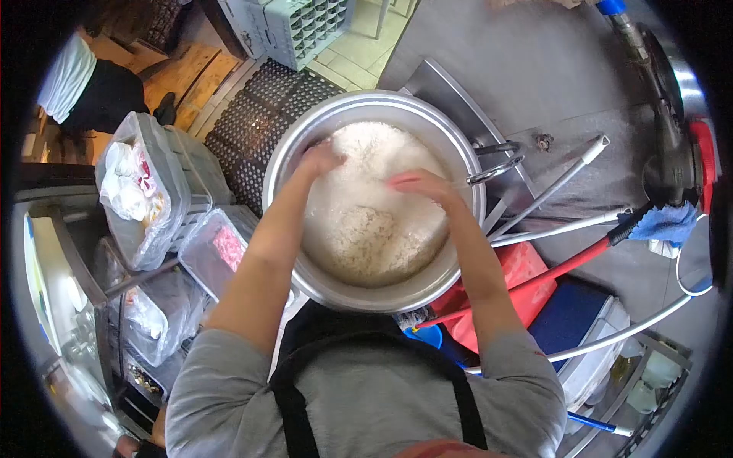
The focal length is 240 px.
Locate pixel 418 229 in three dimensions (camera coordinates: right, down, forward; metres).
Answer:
(0.113, -0.011, 0.543)

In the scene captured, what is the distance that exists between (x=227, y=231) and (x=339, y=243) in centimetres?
77.2

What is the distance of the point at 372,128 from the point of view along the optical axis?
0.502 m

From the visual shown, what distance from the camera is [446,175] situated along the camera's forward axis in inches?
21.41

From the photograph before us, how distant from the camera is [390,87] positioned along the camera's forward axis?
24.43 inches

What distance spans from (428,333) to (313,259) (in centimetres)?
80.4

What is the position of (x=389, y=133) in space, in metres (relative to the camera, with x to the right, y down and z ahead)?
(0.044, -0.238, 0.515)

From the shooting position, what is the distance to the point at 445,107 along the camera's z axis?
523mm

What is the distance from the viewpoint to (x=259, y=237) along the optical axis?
0.268m

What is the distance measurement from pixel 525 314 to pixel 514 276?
0.224m

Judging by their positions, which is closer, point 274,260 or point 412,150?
point 274,260

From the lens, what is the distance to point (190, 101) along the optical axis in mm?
923

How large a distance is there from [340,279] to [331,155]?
0.278 metres

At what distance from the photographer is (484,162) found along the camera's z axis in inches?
17.87

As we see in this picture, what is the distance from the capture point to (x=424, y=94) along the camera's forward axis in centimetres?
54.3

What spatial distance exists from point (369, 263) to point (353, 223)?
95 mm

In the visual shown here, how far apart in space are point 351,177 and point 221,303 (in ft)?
1.213

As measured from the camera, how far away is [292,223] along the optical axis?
12.11 inches

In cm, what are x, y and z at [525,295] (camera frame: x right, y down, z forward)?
(61.7, 24.1, 76.5)
